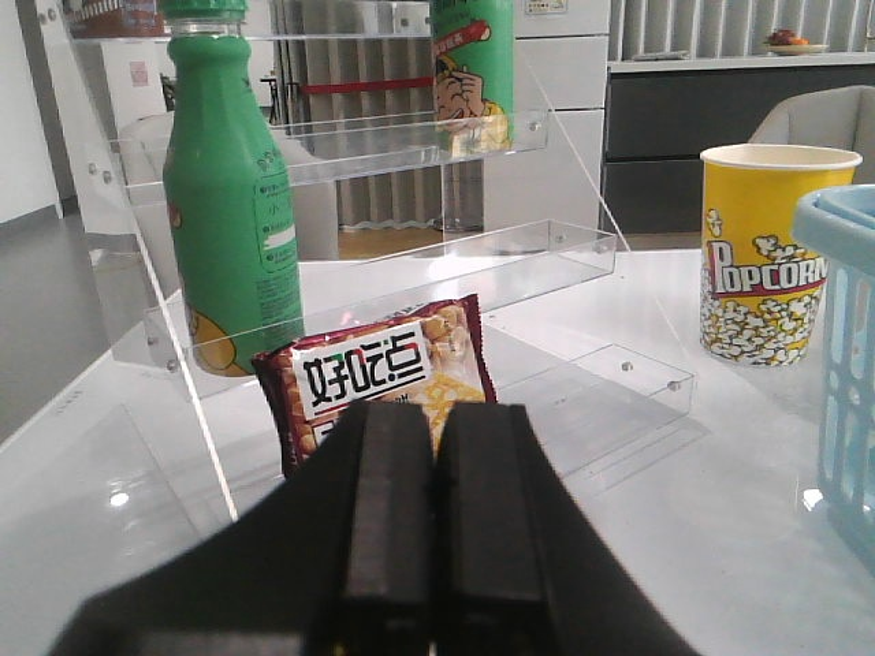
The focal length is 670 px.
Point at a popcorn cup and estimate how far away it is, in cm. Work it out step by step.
Pixel: (760, 279)
Opposite edges: (779, 364), (781, 145)
Apparent span = √((781 - 779)² + (364 - 145)²) = 219 px
Actual span ≈ 19.4 cm
Distance from the camera = focal length · actual span / apparent span = 670 · 19.4 / 219 = 59.4 cm
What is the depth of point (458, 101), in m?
0.524
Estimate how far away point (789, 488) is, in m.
0.428
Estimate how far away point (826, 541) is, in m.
0.382
